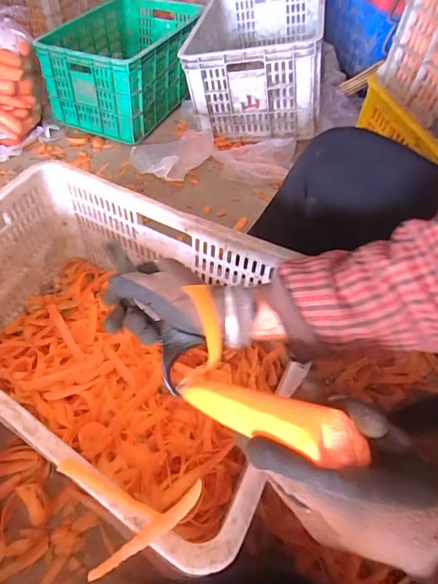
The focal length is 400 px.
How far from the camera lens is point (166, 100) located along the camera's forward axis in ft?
3.83

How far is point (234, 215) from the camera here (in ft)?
3.19

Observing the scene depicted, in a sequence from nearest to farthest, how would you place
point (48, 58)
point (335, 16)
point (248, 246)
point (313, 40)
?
point (248, 246)
point (313, 40)
point (48, 58)
point (335, 16)

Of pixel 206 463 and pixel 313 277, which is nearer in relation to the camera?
pixel 313 277

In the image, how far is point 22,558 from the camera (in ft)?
1.91

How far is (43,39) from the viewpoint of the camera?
0.94 meters

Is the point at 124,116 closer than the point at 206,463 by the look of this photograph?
No

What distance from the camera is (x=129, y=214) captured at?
2.073 ft

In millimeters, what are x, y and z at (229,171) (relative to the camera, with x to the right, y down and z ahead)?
(25, -333, 1044)

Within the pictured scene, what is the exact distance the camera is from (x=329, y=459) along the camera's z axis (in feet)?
1.01

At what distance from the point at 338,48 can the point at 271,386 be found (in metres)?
1.15

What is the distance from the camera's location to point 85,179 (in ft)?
2.03

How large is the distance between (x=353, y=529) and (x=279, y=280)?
0.18 metres

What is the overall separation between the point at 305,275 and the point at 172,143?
2.814 ft

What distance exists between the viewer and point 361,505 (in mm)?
285

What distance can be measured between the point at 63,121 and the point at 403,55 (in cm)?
93.4

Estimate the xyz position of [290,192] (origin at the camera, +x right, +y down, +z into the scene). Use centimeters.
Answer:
(8.9, -13.4, 52.2)

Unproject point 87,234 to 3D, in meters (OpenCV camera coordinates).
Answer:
(-0.263, -0.118, 0.754)

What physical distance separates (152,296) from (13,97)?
0.96m

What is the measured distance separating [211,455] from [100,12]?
1.30 m

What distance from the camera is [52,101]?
107.8cm

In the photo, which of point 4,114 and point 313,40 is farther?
point 4,114

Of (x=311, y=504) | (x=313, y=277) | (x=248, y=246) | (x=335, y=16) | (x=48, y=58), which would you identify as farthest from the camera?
(x=335, y=16)
